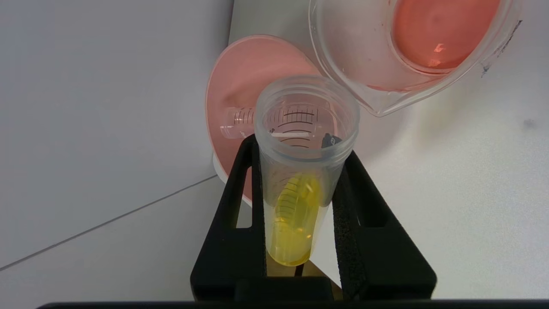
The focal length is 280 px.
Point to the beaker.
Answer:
(411,51)

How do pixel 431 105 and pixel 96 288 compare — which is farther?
pixel 96 288

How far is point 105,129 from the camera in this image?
27.6 cm

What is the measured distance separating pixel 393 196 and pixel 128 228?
0.330 meters

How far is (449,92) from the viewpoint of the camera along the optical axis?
0.197 m

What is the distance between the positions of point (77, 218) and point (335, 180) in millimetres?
318

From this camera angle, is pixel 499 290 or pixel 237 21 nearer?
pixel 499 290

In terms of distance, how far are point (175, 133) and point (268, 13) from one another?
0.584ft

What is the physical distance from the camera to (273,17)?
27.8 centimetres

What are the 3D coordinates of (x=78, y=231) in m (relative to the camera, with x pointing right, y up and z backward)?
(-0.221, -0.090, -0.312)

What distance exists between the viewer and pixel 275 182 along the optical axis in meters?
0.105

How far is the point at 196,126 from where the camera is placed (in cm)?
36.7

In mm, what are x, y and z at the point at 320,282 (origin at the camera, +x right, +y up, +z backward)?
(11, -30, -63)

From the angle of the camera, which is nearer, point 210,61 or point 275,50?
point 275,50

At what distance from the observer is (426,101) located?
0.688 ft

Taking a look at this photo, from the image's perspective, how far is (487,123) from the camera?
0.188 metres

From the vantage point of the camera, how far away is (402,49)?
206 mm

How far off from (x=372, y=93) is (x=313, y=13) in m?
0.147
